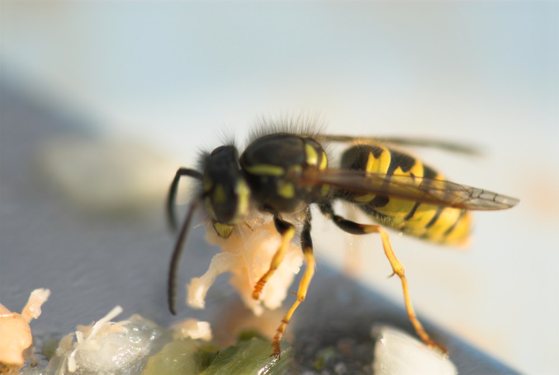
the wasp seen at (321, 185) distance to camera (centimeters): 4
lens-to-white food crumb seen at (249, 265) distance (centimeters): 4
